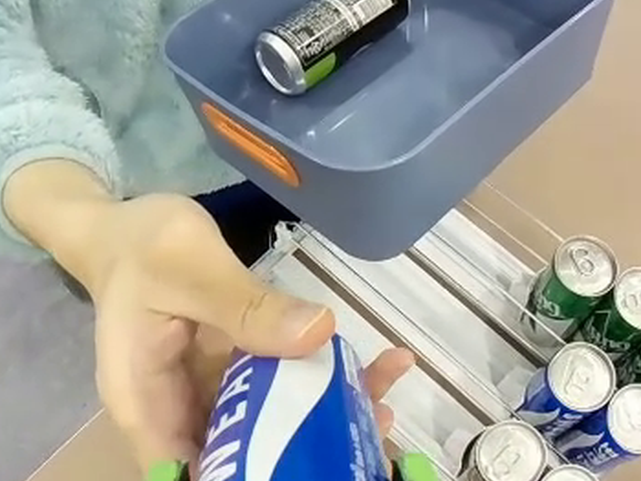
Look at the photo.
Find how much deeper pixel (x=68, y=405) is than pixel (x=237, y=427) in this image. (Unit: millimeters) Number only. 1361
Would pixel (x=612, y=280) be more than 1000 mm from the camera in this shot? True or false? false
Given 200 mm, is pixel (x=574, y=330) nearer the camera than that? True or false? false
